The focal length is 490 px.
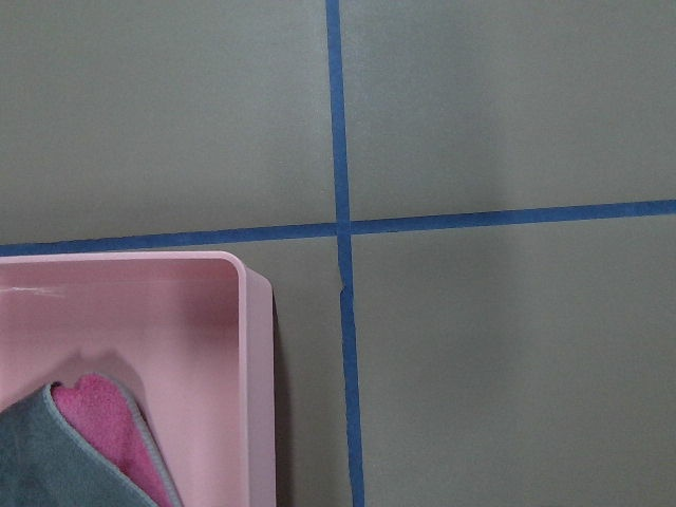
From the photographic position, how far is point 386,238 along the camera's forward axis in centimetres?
36.0

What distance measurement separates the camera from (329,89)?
14.66 inches

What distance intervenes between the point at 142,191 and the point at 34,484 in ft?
0.722

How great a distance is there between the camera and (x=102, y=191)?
15.00 inches

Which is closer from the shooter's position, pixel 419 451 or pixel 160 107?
pixel 419 451

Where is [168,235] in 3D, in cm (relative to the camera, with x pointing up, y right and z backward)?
(1.3, -13.1, -37.4)

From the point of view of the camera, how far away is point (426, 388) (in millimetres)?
349

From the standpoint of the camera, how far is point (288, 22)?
0.380 metres

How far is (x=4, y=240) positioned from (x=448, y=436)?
0.371 meters

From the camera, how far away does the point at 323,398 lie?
0.354m

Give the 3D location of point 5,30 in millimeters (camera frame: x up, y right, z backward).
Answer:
(183, -275, -400)

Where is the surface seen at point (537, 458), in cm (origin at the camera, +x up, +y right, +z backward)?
(-14.4, 13.7, -33.9)

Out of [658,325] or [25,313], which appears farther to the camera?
[25,313]

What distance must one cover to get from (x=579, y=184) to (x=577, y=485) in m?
0.210

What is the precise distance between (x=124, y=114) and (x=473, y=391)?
1.110 feet

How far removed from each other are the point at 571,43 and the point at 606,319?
20.3 cm

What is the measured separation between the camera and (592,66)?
357 millimetres

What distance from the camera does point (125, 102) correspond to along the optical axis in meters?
0.385

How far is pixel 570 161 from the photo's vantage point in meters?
0.353

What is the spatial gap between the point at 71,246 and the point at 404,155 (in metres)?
0.266

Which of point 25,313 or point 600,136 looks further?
point 25,313
